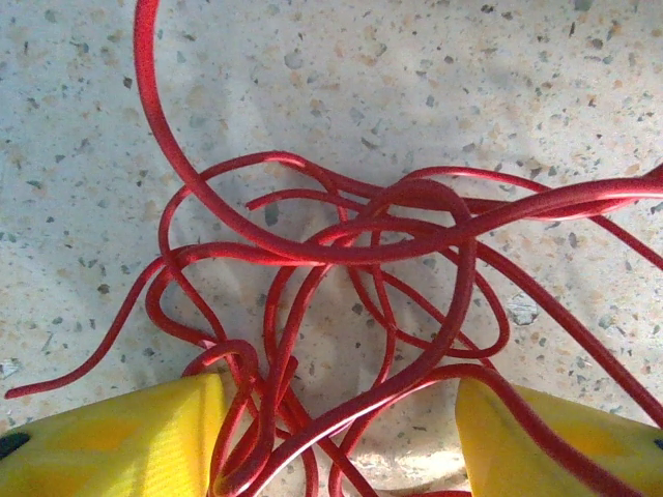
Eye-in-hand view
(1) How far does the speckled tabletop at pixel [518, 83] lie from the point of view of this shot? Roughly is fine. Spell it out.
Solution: Four inches.
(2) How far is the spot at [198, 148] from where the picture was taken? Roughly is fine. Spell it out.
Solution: Three inches.
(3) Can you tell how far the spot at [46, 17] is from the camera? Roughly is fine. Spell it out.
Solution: Three inches.
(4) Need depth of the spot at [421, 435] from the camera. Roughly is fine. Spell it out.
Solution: Four inches.
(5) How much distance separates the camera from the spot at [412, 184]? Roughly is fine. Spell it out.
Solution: Three inches.
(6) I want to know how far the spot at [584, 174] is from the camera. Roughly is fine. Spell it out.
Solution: Four inches.
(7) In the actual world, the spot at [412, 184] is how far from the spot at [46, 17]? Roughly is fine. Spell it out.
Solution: Three inches.
